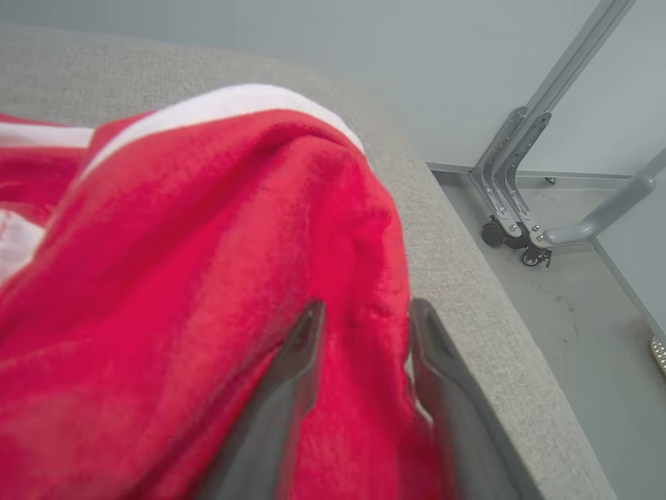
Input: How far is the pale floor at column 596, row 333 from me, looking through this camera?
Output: It's 27.3 in away.
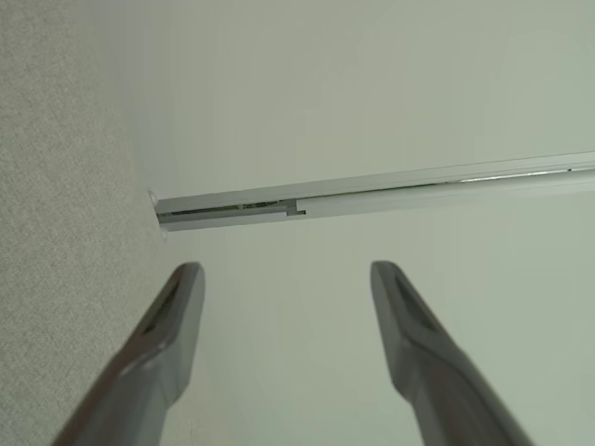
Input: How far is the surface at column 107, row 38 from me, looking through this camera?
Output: It's 24.8 in away.
